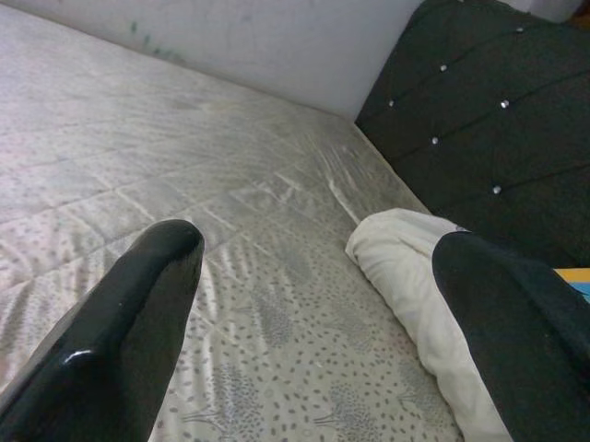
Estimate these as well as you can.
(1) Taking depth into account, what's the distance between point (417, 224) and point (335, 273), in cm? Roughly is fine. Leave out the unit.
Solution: 18
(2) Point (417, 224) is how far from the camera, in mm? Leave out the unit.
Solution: 707
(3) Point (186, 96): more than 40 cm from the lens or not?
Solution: Yes.
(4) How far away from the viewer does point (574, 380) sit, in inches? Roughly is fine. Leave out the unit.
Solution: 2
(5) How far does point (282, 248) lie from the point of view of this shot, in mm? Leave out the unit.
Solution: 676
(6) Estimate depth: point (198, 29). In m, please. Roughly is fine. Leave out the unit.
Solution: 1.14
